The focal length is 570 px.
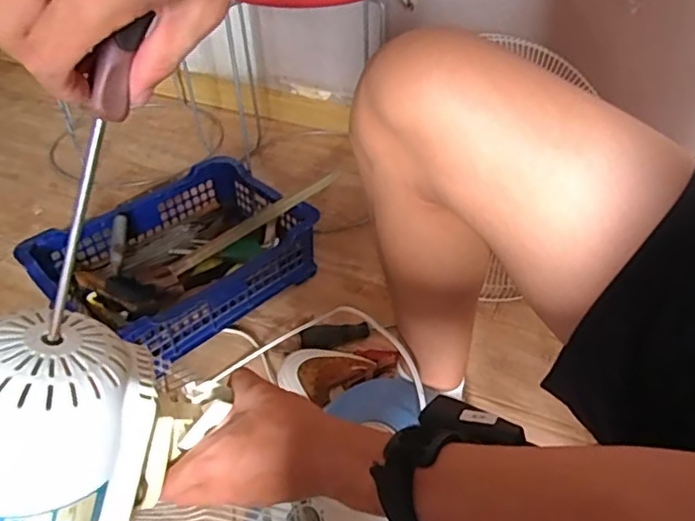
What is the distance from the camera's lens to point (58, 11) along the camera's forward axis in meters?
0.228

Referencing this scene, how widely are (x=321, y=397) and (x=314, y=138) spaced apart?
0.716 m

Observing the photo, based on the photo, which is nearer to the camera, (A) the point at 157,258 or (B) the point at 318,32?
(A) the point at 157,258

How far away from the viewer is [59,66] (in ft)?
0.797

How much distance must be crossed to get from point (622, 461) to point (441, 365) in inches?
13.00

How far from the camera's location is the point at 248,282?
0.859 metres

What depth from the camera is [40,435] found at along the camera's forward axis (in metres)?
0.316

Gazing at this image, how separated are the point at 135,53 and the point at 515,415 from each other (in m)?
0.656

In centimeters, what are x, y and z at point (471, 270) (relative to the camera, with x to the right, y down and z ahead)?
(11.5, 0.9, 52.5)

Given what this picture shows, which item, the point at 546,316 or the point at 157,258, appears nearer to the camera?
the point at 546,316

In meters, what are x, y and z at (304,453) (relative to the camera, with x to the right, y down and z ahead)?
(-0.027, 0.124, 0.373)

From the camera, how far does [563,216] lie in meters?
0.399

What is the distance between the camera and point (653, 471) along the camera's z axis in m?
0.253

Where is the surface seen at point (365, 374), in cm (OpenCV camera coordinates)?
(2.3, 13.9, 70.2)

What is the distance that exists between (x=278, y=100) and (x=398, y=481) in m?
1.127

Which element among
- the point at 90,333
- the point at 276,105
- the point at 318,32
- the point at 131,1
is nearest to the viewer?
the point at 131,1

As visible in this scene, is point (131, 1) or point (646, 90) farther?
point (646, 90)

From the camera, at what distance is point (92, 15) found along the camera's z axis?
0.228 metres

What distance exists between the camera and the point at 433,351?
58.4 centimetres

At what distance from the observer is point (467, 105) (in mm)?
391

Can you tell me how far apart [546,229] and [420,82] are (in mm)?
138

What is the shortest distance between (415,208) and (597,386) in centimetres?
20.4

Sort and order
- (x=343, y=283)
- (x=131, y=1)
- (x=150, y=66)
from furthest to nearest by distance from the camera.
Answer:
(x=343, y=283) → (x=150, y=66) → (x=131, y=1)
